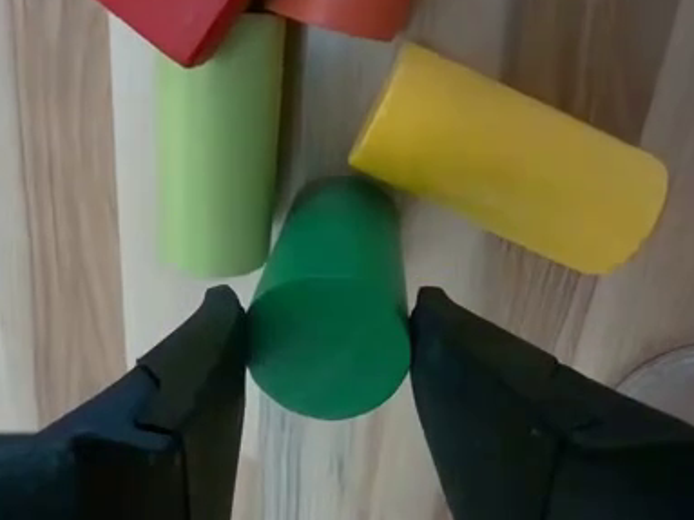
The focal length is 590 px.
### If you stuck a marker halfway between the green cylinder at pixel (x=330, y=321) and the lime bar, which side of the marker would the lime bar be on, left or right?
left

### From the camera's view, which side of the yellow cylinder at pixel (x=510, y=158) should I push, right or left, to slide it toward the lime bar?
right

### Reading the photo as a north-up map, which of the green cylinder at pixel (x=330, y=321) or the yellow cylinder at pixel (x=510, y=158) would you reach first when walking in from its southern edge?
the green cylinder

